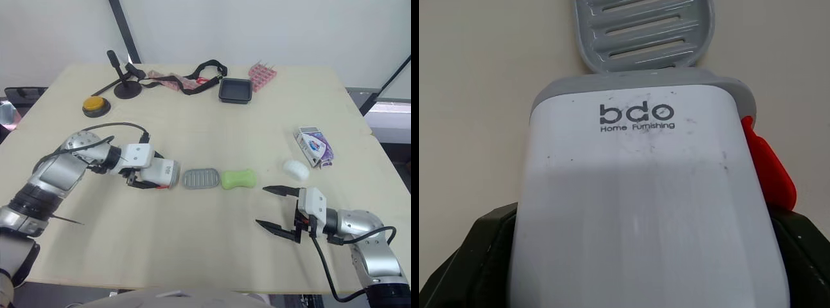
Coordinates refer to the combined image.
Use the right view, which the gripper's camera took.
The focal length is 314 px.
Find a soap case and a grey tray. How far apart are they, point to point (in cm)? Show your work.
Soap case: at (646, 240), depth ≈ 6.4 cm
Grey tray: at (645, 32), depth ≈ 12.8 cm
Gap in the image plane ≈ 7.6 cm
Depth gap = 12.8 - 6.4 = 6.4 cm
Distance = √(gap in the image plane² + depth gap²) = √(7.6² + 6.4²) = 9.9 cm
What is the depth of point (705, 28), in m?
0.12
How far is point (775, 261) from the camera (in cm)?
6.5
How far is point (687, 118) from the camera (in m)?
0.08
